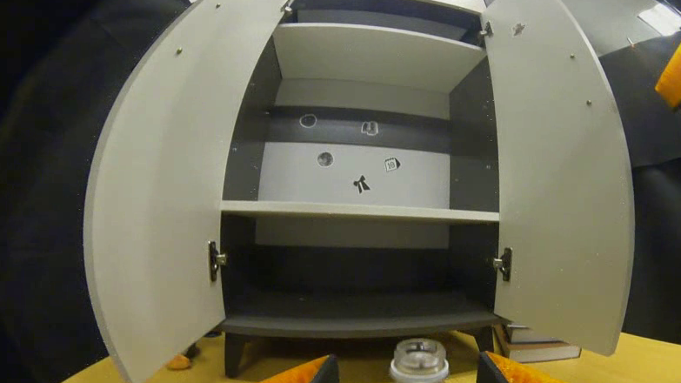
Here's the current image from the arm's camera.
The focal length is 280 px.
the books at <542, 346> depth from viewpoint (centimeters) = 32.4
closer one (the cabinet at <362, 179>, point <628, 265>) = point <628, 265>
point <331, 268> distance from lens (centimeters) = 59.2
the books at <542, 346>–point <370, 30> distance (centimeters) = 78.5
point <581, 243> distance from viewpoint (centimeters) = 22.1
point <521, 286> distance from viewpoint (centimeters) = 31.3
